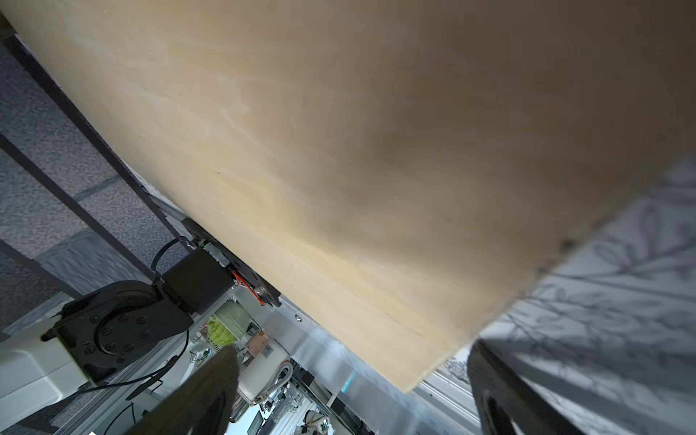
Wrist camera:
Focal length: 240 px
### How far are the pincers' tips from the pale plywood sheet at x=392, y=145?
approximately 77 millimeters

